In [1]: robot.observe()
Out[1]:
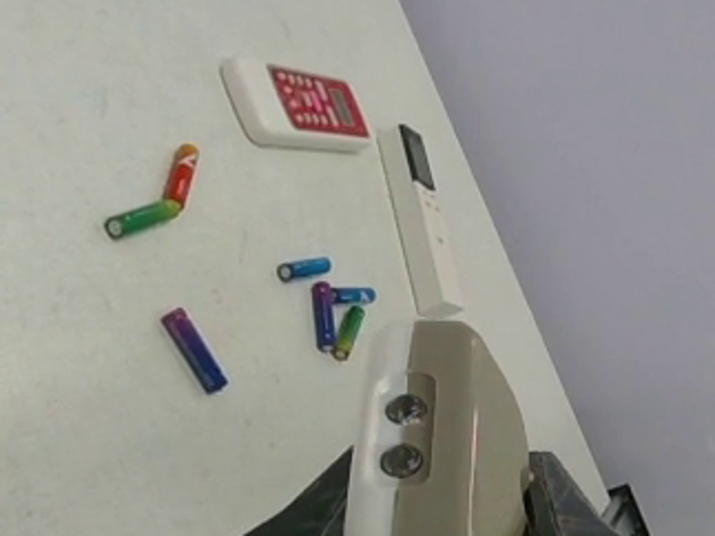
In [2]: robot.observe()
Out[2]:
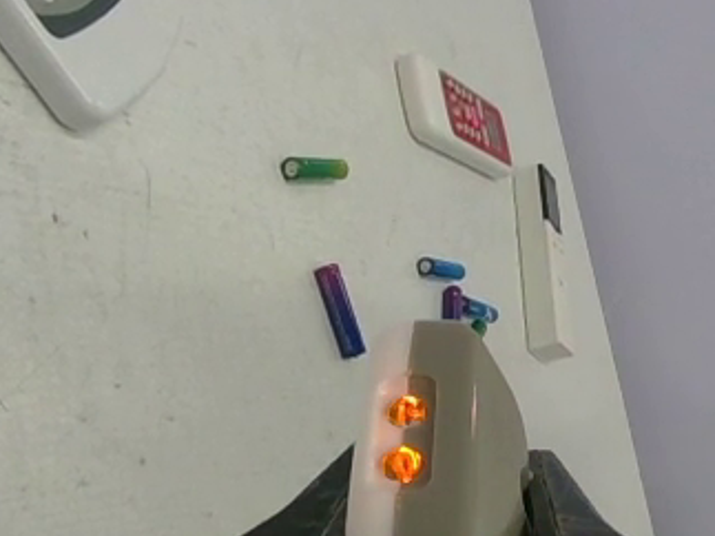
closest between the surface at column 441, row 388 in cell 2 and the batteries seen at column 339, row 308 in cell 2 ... The surface at column 441, row 388 in cell 2
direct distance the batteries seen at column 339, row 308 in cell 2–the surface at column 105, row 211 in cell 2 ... 12.3 cm
